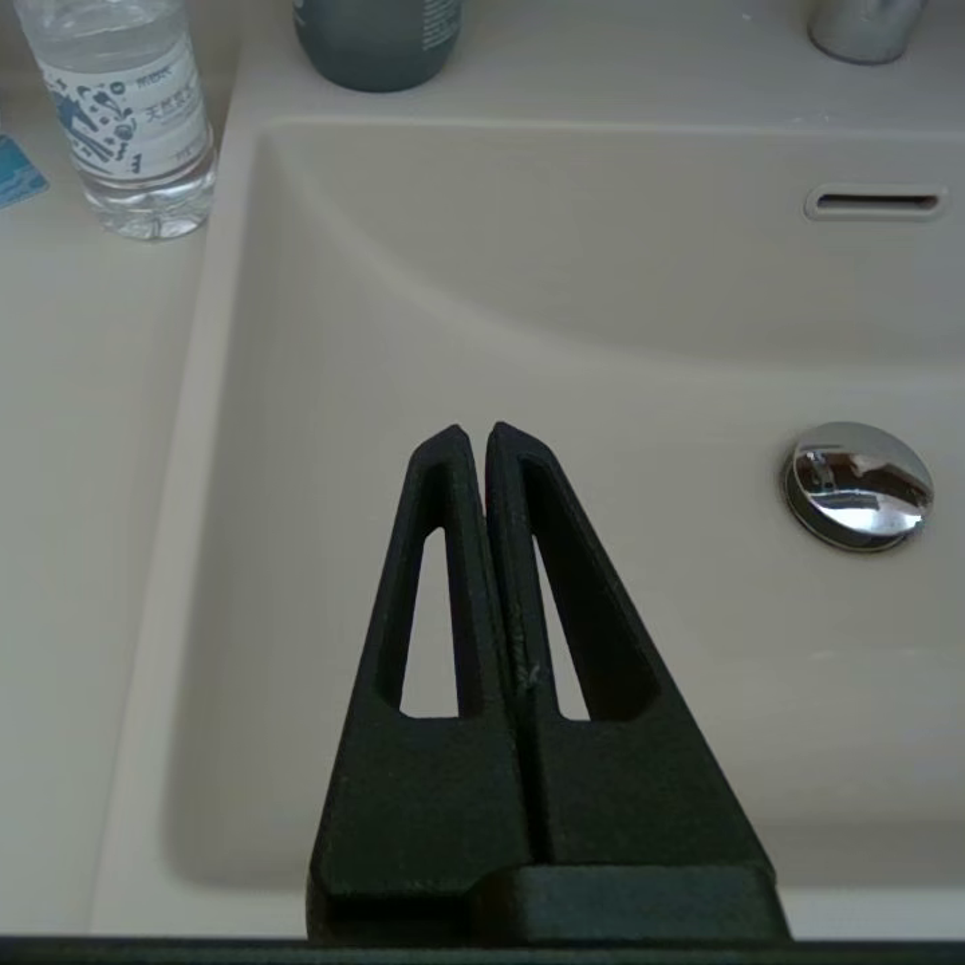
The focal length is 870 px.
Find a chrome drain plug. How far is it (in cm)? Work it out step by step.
Pixel: (859, 487)
Endpoints: (789, 449), (921, 526)
Size in pixels = √((921 - 789)² + (526 - 449)²) = 153 px
Actual size ≈ 6.9 cm
Depth = focal length × actual size / size in pixels = 870 × 6.9 / 153 = 39.2 cm
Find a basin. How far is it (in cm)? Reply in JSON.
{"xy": [613, 334], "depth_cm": 45.9}
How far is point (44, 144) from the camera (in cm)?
46.3
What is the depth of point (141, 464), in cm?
35.5
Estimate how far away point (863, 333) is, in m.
0.454
